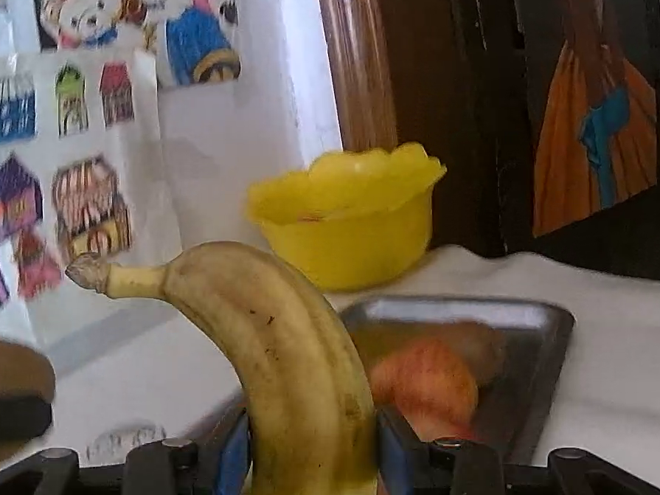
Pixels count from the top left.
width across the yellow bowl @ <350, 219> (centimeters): 16.7
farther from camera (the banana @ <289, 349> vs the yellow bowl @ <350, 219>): yellow bowl
